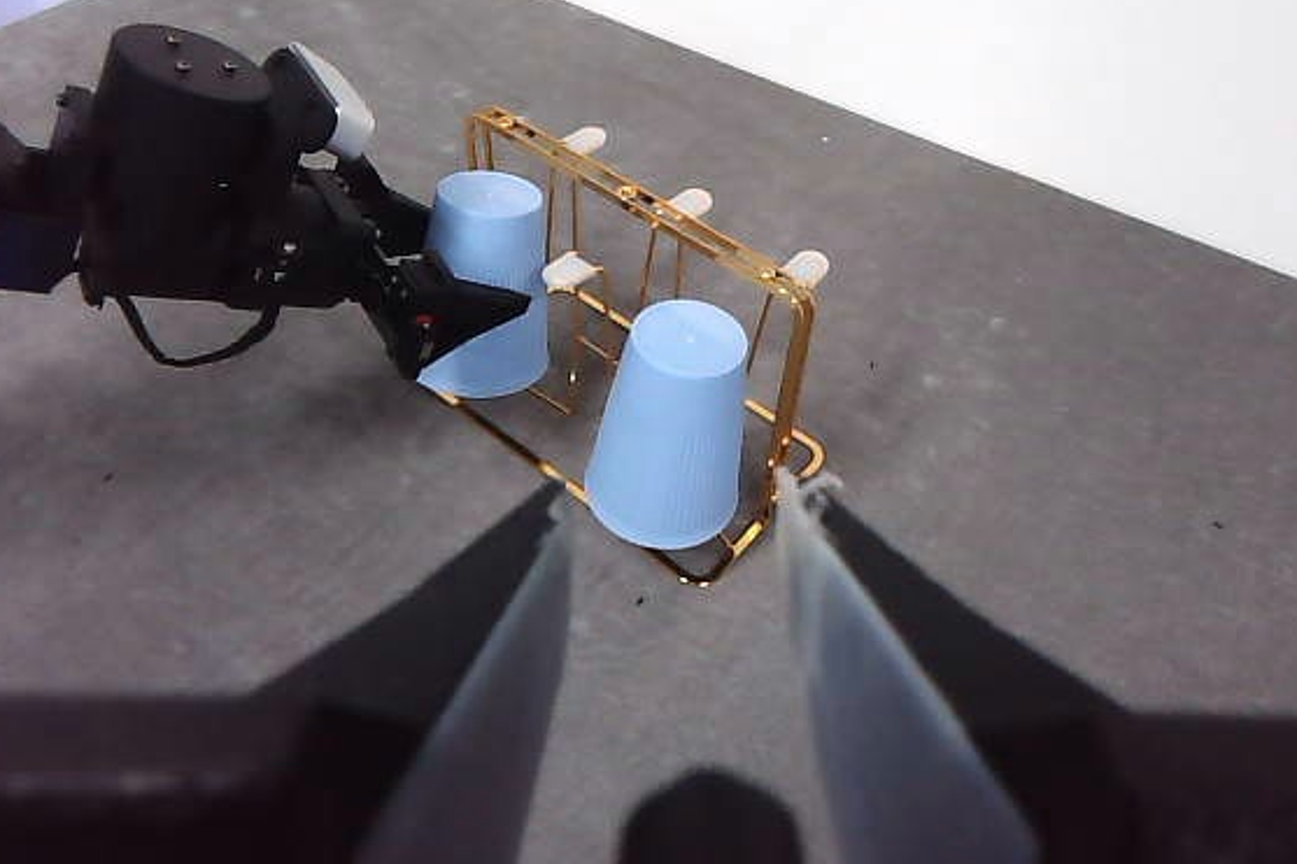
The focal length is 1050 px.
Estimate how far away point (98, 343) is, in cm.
64.0
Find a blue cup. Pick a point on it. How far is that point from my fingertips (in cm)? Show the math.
Where the fingertips would meet: pixel (695, 504), depth ≈ 13.4 cm
Blue cup: pixel (664, 462), depth ≈ 49.0 cm
Ahead = object depth − fingertip depth = 49.0 − 13.4 = 35.6 cm
Right of the fingertips ≈ -1.5 cm
Down from the fingertips ≈ 4.9 cm
Straight-line distance = √(ahead² + right² + down²) = √(35.6² + (-1.5)² + 4.9²) = 36.0 cm
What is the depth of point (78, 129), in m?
0.420
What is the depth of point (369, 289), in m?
0.502
